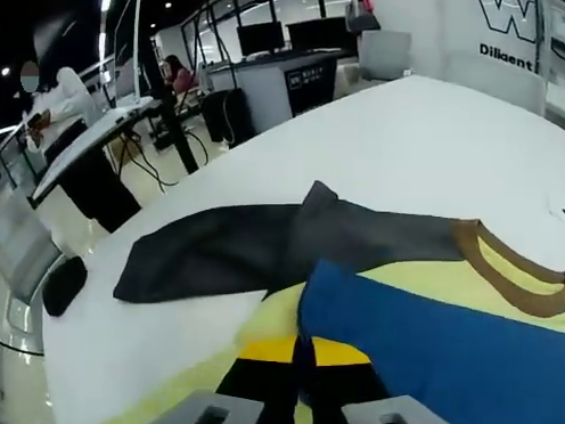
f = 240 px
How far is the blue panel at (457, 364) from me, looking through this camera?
8.9 centimeters
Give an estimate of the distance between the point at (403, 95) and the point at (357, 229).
49.5 centimeters
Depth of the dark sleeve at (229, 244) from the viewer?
20.9 centimeters
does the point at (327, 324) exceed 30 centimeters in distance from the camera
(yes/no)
no
